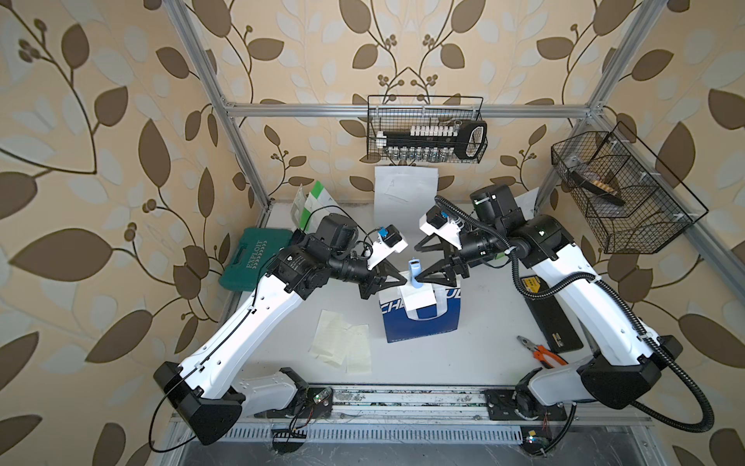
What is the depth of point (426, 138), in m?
0.86
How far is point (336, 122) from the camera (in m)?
0.99
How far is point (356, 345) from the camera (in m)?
0.86
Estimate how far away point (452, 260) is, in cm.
53.2
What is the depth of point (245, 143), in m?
1.05
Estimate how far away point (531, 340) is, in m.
0.85
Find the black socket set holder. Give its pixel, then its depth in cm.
(465, 140), 85.6 cm
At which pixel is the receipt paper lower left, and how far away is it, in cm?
(355, 339), 87.0 cm
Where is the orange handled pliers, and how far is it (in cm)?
(536, 350), 82.7 cm
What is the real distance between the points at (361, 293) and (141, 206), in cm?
54.4
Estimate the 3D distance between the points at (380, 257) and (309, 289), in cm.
14.9
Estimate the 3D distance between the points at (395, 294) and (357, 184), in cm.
67.4
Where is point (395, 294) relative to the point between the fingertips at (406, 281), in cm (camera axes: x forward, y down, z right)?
1.6, 3.1, -2.1
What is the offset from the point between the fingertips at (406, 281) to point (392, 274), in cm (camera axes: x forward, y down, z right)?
-4.2, -2.2, -3.2
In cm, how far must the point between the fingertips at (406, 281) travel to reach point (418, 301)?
6.4
